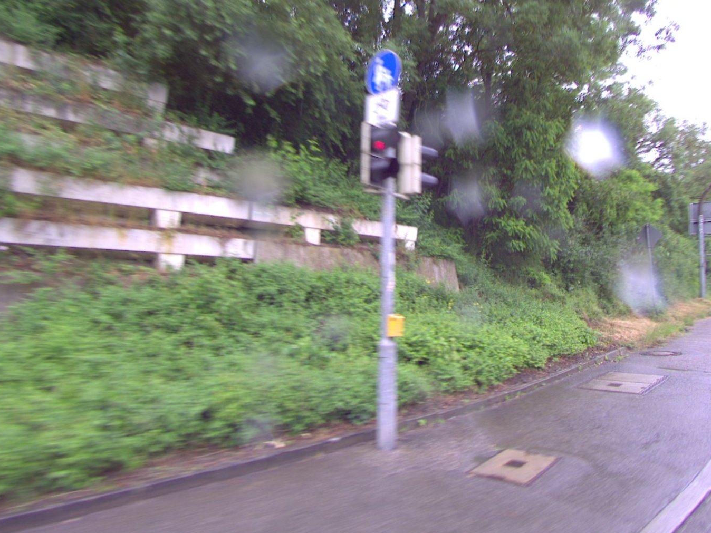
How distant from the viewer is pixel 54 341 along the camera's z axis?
5.13 m

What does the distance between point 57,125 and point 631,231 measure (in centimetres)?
1776

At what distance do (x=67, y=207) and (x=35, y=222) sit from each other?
0.47 m

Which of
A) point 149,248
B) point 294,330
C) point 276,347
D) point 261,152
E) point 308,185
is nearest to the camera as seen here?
point 276,347

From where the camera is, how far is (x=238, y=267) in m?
7.44

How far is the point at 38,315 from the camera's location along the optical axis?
558 cm

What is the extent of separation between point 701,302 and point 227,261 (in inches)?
835

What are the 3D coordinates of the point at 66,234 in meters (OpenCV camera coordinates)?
(-3.42, -0.37, 6.43)

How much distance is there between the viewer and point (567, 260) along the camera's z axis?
14.0m

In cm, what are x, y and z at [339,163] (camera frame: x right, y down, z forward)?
(-35, -229, 1215)

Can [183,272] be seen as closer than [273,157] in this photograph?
Yes

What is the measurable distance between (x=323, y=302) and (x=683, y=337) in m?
9.33

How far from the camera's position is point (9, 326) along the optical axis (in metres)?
5.44

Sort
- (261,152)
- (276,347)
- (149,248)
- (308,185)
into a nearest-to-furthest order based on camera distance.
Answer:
(276,347), (149,248), (308,185), (261,152)

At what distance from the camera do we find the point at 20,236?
6.19m

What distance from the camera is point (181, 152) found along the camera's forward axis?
781cm

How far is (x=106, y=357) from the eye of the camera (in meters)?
5.16

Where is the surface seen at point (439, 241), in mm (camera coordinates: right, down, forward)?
(1861, -530, 11421)

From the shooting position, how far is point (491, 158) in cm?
1314

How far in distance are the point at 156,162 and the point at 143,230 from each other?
1.08 meters

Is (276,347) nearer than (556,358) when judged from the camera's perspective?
Yes

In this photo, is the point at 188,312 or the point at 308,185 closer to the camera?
the point at 188,312

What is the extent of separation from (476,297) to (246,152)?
524 centimetres
